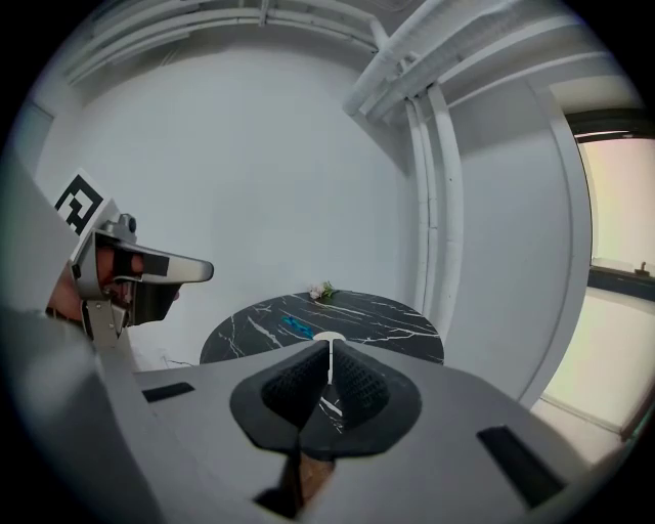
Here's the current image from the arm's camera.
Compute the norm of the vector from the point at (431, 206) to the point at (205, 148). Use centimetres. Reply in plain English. Straight-line distance, the point at (431, 206) to the point at (205, 148): 137.3 centimetres.
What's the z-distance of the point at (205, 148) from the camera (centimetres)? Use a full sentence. The camera is separated from the point at (205, 148) by 64.4 centimetres.
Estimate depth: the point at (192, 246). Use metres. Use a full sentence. In camera coordinates, the point at (192, 246) has a depth of 0.699 metres.
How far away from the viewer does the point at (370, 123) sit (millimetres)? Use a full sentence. The point at (370, 123) has a depth from the camera of 993 millimetres.
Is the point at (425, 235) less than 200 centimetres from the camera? Yes
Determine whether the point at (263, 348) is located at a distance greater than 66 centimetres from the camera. No
